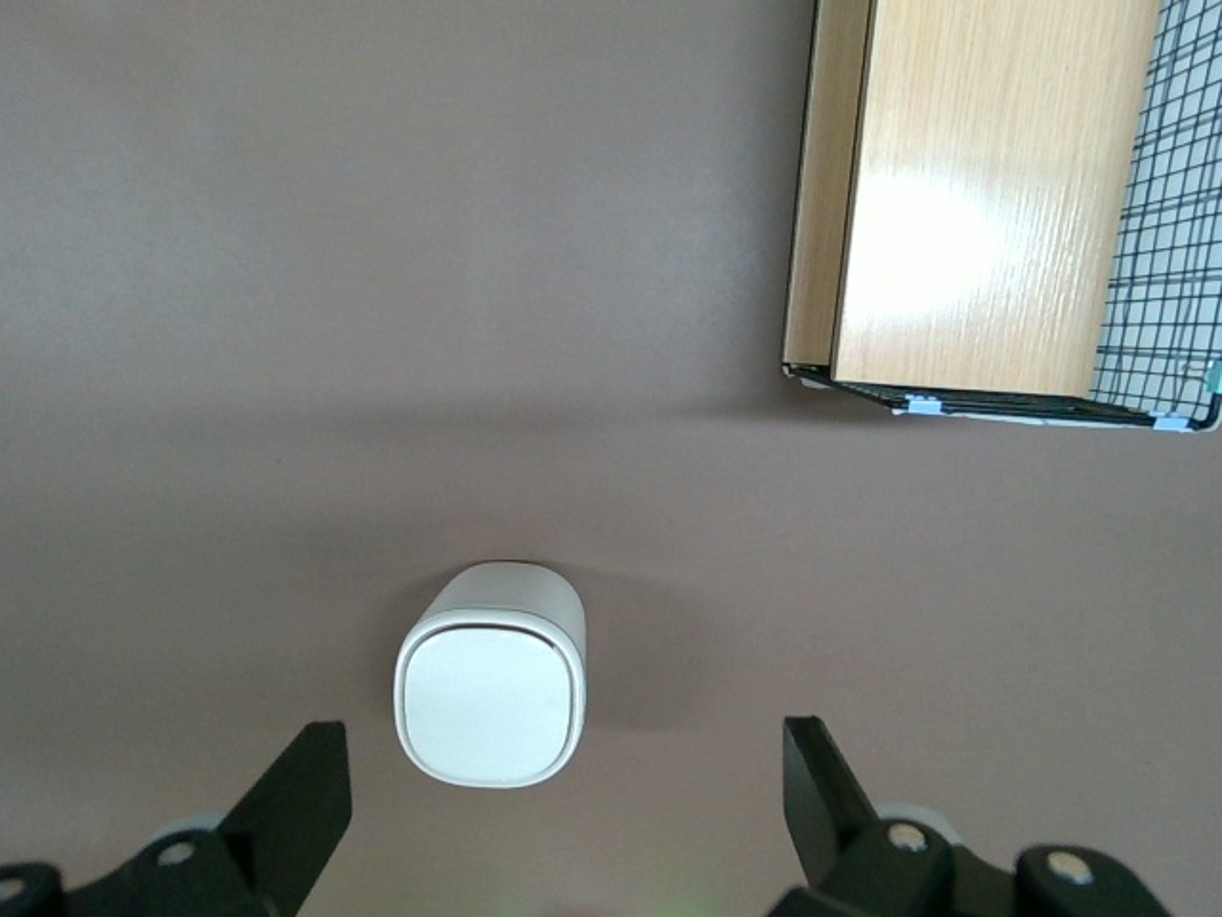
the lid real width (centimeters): 11.9
